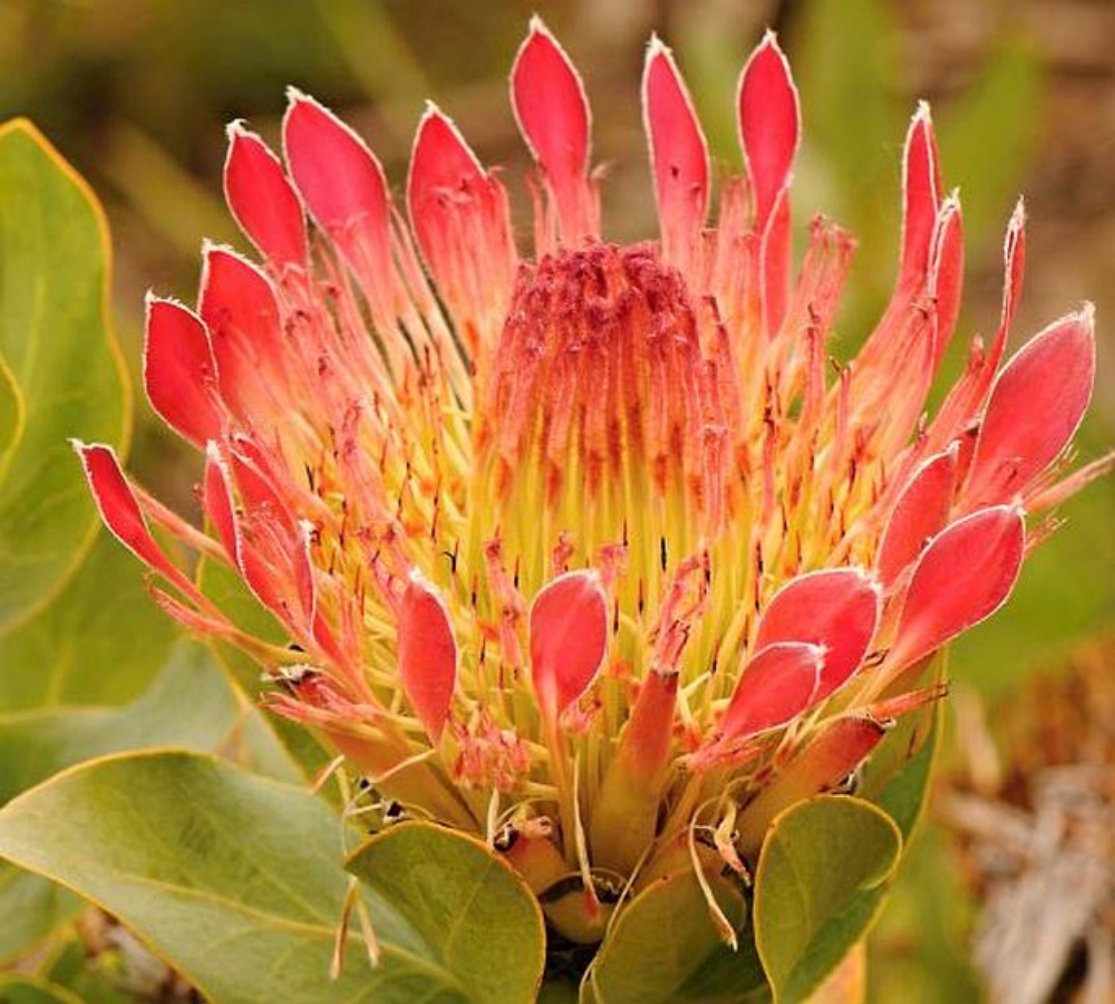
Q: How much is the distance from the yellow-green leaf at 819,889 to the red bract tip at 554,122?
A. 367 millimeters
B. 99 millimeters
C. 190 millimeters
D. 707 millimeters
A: B. 99 millimeters
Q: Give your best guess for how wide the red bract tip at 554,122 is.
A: 8 millimeters
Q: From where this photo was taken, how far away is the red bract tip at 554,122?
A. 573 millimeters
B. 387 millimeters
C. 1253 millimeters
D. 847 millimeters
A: B. 387 millimeters
